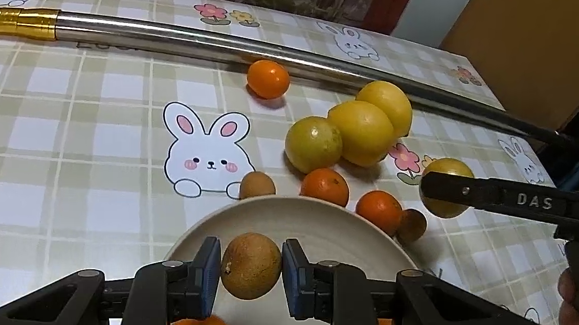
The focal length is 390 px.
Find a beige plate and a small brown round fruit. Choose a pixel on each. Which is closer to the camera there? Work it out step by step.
Beige plate: pixel (359, 234), depth ≈ 27.0 cm
Small brown round fruit: pixel (251, 267), depth ≈ 14.2 cm
Depths: 14.2 < 27.0
Answer: small brown round fruit
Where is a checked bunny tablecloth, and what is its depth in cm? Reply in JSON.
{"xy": [1, 168], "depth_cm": 23.0}
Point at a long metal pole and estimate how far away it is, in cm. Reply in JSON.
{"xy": [174, 32], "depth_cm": 35.0}
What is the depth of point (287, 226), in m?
0.262
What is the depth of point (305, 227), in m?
0.266
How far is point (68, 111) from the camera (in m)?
0.281
